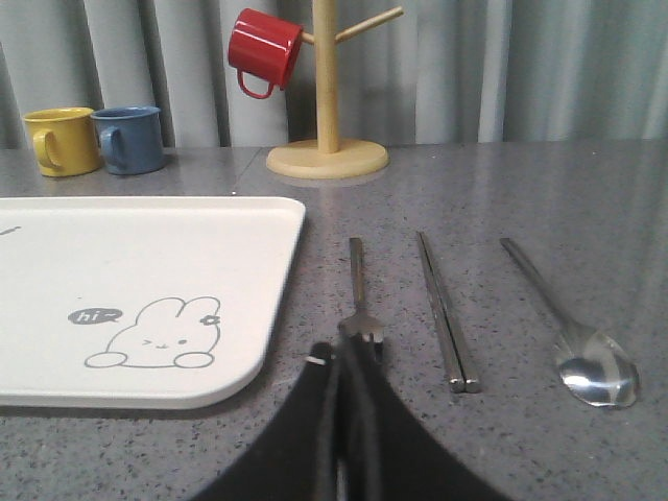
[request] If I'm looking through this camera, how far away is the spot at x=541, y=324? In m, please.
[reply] about 0.294 m
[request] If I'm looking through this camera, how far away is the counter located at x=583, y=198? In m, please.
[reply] about 0.479 m
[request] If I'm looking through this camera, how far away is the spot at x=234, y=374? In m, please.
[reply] about 0.256 m
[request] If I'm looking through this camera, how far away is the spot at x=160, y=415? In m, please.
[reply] about 0.235 m
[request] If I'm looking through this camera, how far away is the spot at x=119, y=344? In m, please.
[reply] about 0.285 m
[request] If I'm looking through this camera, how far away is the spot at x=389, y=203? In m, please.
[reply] about 0.486 m
